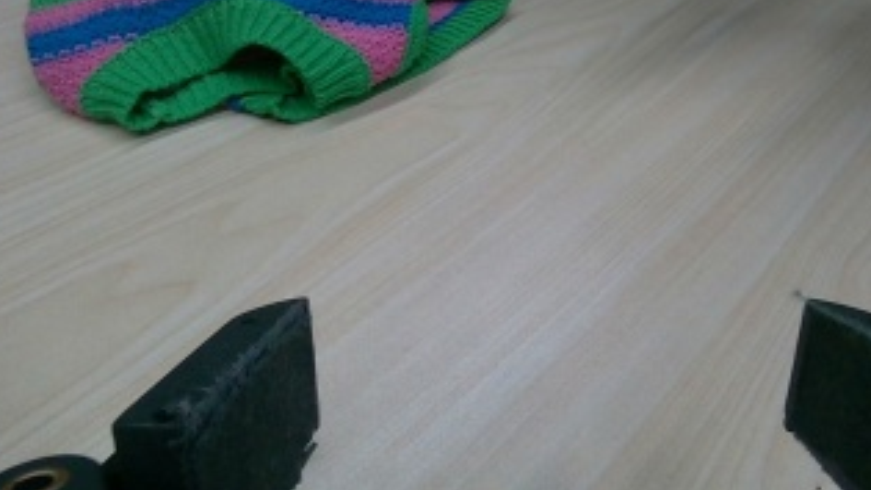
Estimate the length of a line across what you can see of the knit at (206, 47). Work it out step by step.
Actual size ≈ 17.3 cm
Opposite edges: (29, 47), (463, 47)
Size in pixels = 463 - 29 = 434 px
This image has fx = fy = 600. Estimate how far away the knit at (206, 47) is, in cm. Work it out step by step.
Distance = focal length × actual size / size in pixels = 600 × 17.3 / 434 = 23.9 cm
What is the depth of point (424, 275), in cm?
19.2
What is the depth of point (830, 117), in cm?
26.3
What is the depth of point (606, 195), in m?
0.22
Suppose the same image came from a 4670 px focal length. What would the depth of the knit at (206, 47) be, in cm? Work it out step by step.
Distance = focal length × actual size / size in pixels = 4670 × 17.3 / 434 = 186.2 cm
